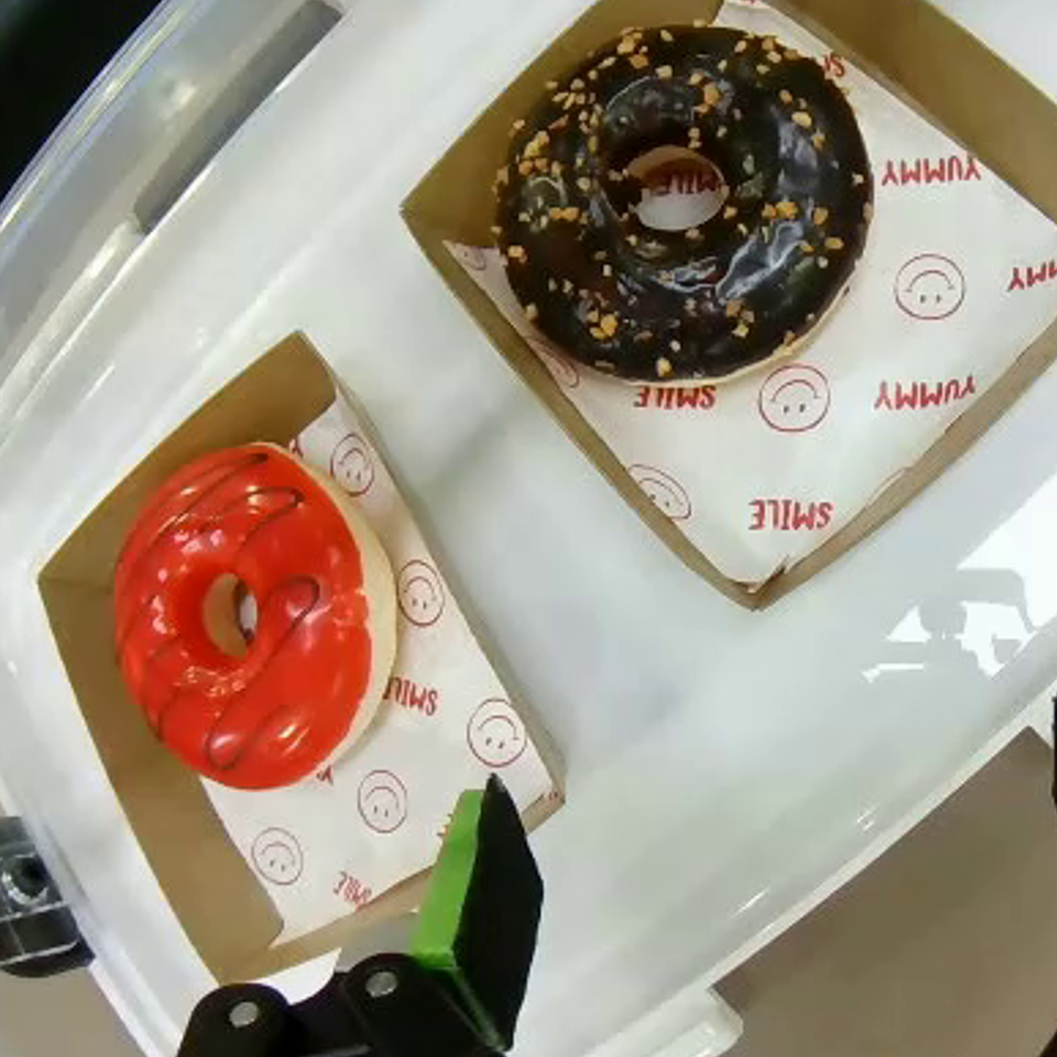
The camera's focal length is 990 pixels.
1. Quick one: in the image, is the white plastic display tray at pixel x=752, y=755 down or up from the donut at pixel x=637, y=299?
down
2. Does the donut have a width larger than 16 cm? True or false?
false
